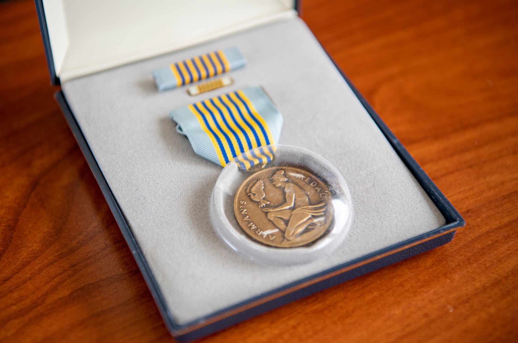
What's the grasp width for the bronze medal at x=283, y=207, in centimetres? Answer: Just about 3.3 cm.
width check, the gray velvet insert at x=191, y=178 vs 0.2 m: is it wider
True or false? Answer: false
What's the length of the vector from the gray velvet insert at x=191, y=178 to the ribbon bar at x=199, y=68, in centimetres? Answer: About 5.2 cm.
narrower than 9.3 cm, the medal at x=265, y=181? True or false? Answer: true
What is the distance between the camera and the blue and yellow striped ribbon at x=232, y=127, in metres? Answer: Somewhere near 0.263 m.
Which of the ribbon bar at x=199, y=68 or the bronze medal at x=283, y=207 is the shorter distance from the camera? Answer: The bronze medal, by the look of it.
